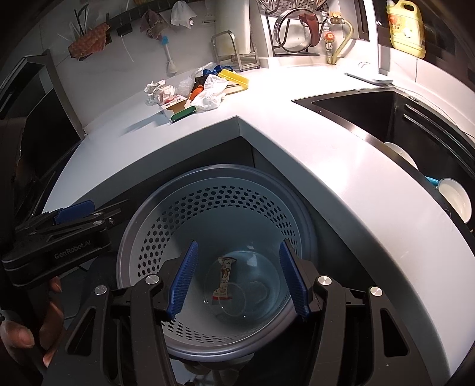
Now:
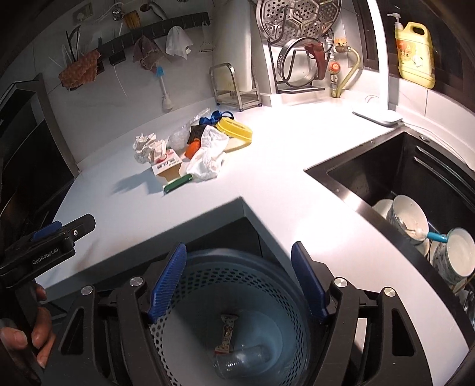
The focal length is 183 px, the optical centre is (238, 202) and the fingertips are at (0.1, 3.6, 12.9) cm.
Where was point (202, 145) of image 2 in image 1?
[205, 89]
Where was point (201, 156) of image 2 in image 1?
[204, 95]
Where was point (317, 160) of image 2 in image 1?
[305, 96]
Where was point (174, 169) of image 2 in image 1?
[180, 105]
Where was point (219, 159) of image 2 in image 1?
[219, 96]
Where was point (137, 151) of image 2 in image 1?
[148, 94]
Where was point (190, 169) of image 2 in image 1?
[195, 103]
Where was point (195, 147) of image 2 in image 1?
[199, 90]
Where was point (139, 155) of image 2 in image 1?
[150, 98]
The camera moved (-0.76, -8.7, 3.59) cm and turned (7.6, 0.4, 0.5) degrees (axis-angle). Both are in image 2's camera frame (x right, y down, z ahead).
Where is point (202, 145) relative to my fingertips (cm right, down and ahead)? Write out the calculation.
Match in image 1: (205, 89)
Lens distortion: too large to triangulate
Depth ≈ 31.2 cm
Right of the camera ≈ -6.5 cm
Down from the camera ≈ -10.2 cm
From the fingertips = (right, down, depth) - fingertips = (-6.5, -10.2, 31.2) - (0.1, 3.6, 12.9) = (-6.6, -13.8, 18.3) cm
Would closing now pinch that exact spot? no
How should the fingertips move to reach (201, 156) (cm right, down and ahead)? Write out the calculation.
Match in image 1: (204, 95)
Lens distortion: too large to triangulate
Depth ≈ 28.8 cm
Right of the camera ≈ -6.1 cm
Down from the camera ≈ -7.6 cm
From the fingertips = (right, down, depth) - fingertips = (-6.1, -7.6, 28.8) - (0.1, 3.6, 12.9) = (-6.2, -11.2, 15.9) cm
Would closing now pinch that exact spot? no
